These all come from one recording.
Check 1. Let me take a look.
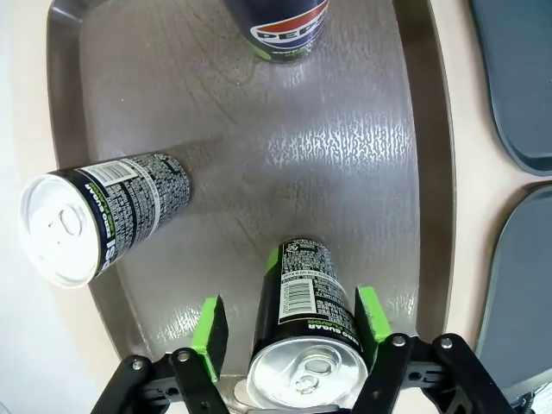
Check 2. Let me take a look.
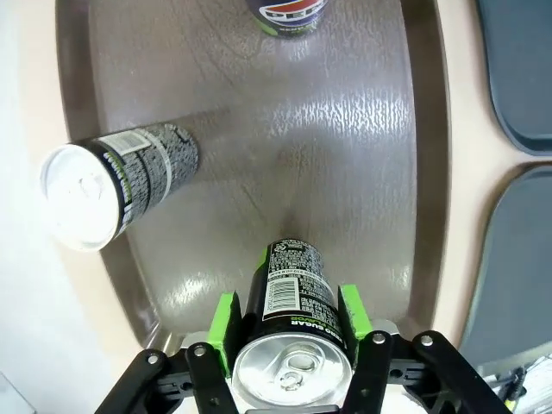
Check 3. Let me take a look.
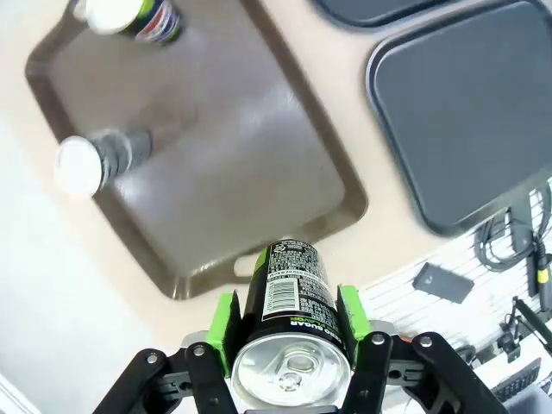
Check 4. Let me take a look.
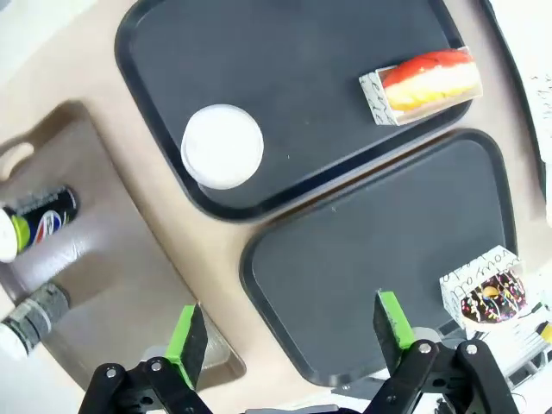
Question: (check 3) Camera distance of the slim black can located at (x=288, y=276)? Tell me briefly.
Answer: 141mm from the camera.

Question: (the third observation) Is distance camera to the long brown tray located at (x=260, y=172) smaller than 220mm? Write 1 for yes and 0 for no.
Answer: 0

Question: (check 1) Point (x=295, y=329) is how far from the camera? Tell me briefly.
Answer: Approximately 106mm.

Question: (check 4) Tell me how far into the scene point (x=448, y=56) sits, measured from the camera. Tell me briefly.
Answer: Around 195mm.

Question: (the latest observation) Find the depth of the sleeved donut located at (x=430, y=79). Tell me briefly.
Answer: Estimated at 200mm.

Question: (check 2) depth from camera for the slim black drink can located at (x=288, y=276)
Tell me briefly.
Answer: Its depth is about 141mm.

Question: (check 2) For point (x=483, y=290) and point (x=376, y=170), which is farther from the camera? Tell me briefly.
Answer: Point (x=483, y=290).

